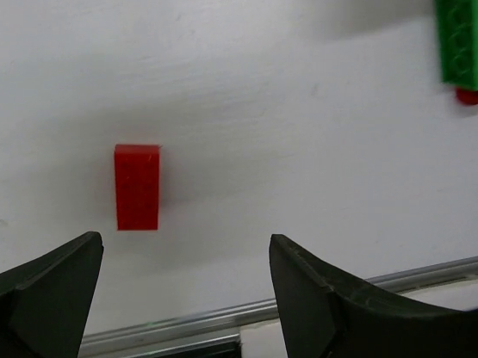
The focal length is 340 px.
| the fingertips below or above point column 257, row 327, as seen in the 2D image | above |
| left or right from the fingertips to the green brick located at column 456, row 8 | right |
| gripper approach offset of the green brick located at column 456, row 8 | 15.2 cm |
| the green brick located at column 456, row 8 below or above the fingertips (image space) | above |
